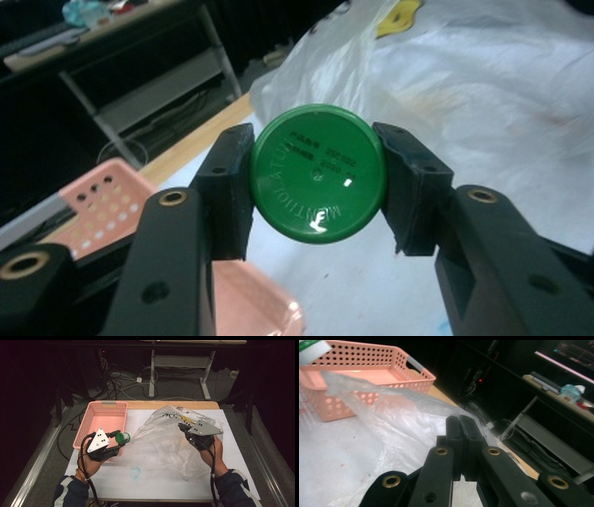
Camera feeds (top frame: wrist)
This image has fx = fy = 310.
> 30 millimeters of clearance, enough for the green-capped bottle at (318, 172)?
No
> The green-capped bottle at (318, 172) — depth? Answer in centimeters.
Maybe 9.9 centimeters.
